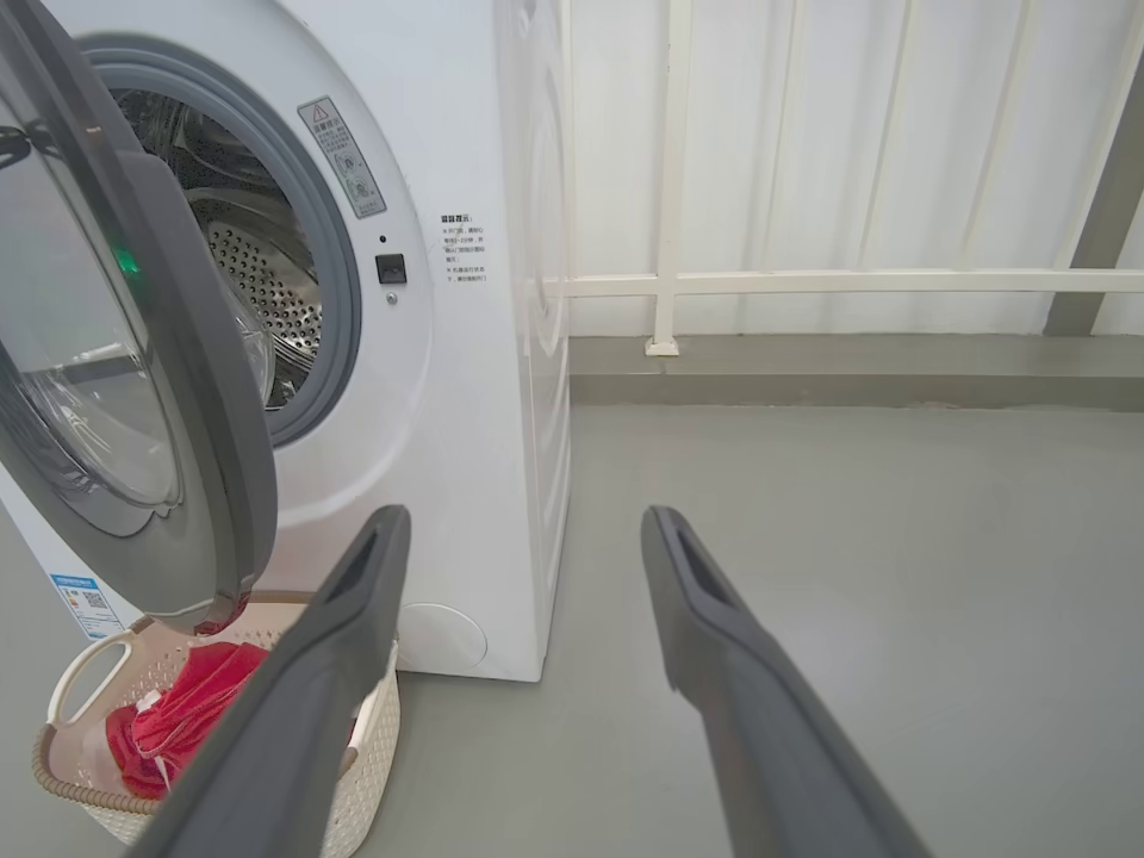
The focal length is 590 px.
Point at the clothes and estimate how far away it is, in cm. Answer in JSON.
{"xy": [185, 703], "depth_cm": 50.0}
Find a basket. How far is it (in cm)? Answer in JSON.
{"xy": [68, 776], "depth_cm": 51.1}
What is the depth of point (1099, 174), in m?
1.148
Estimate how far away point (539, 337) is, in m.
0.574
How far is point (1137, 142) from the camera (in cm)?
111.0
